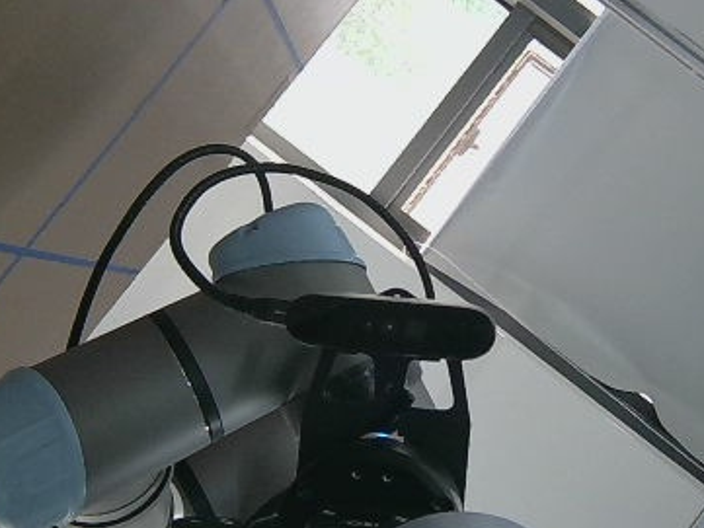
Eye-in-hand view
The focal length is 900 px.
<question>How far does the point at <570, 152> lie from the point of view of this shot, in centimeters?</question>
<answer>The depth of the point at <570, 152> is 252.1 cm.</answer>
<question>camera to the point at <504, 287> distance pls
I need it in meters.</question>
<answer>Seen from the camera, the point at <504, 287> lies at a depth of 2.525 m.</answer>
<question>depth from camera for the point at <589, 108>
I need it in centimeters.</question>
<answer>The distance between the lens and the point at <589, 108> is 252.0 cm.</answer>
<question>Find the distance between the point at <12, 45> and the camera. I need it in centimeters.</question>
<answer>The point at <12, 45> is at a depth of 74.2 cm.</answer>
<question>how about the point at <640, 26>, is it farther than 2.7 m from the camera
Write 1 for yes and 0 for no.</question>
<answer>0</answer>
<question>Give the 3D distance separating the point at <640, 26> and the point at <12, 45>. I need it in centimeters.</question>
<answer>As the crow flies, the point at <640, 26> to the point at <12, 45> is 94.9 cm.</answer>
